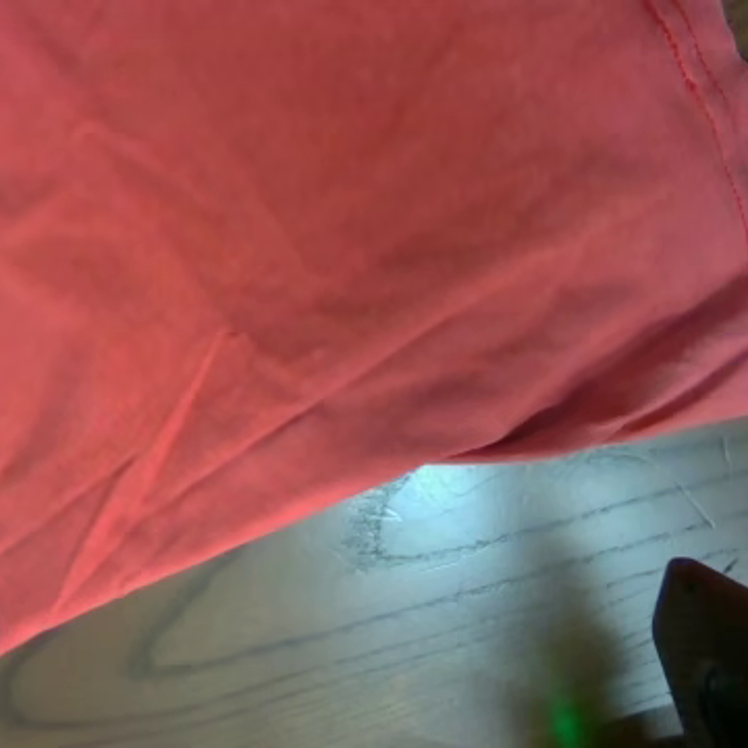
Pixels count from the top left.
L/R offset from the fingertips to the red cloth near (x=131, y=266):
left 3 inches
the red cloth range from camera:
10 inches
